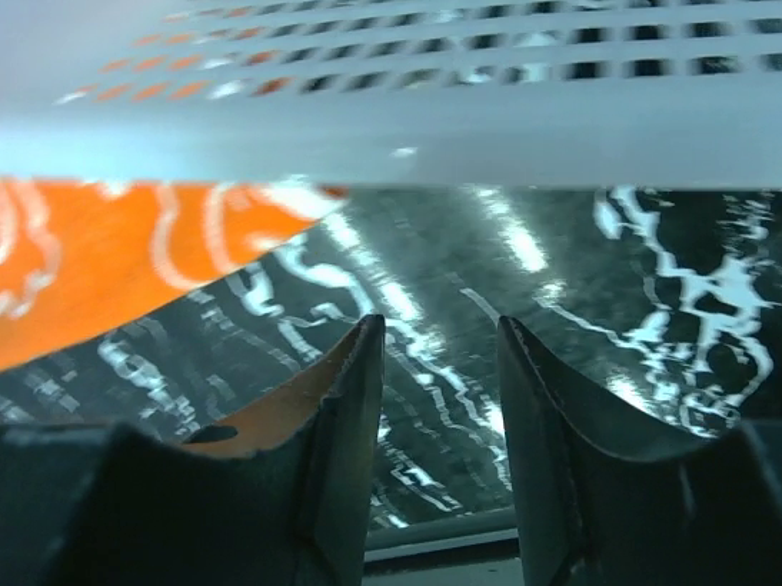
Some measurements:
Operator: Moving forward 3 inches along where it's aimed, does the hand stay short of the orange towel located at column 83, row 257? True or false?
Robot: True.
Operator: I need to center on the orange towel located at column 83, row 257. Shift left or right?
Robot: Pretty sure it's left.
